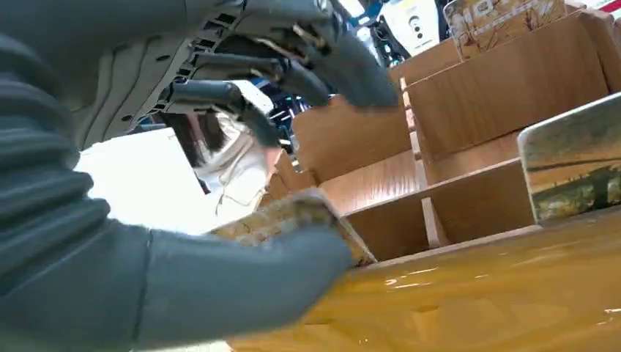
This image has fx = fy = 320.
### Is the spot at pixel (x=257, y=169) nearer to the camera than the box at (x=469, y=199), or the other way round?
the box at (x=469, y=199)

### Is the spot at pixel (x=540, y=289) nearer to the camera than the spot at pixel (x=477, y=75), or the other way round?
the spot at pixel (x=540, y=289)

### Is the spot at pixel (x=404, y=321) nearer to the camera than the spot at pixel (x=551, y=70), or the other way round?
the spot at pixel (x=404, y=321)

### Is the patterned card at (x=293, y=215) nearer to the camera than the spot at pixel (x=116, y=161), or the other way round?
the patterned card at (x=293, y=215)

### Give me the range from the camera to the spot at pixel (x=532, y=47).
around 0.171m

